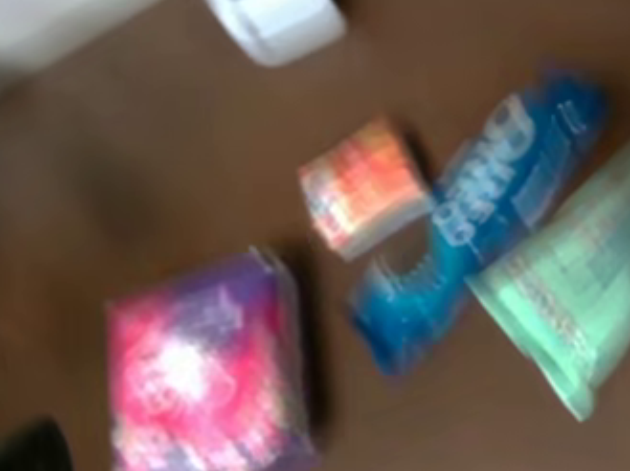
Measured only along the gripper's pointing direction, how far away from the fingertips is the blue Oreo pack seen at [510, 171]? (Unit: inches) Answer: It's 10.1 in.
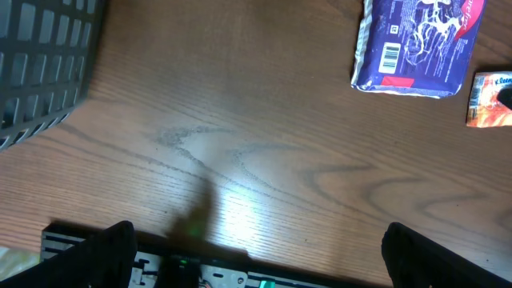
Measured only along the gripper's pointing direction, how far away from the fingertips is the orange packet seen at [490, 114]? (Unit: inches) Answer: It's 10.9 in.
